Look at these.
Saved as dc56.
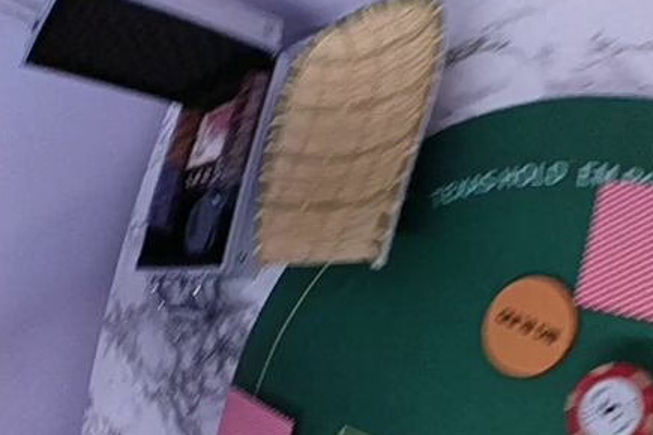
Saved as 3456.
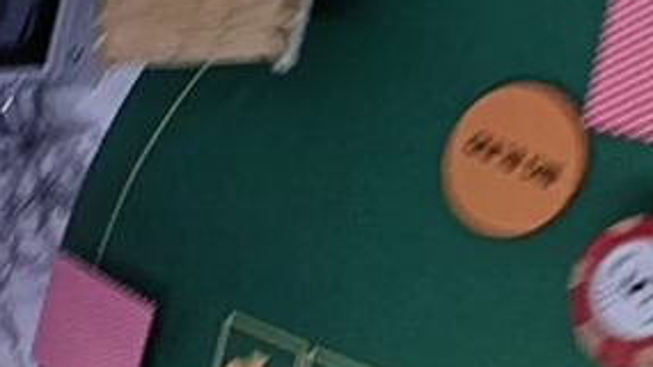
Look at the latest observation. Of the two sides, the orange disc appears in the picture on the right.
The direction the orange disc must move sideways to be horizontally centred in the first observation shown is left.
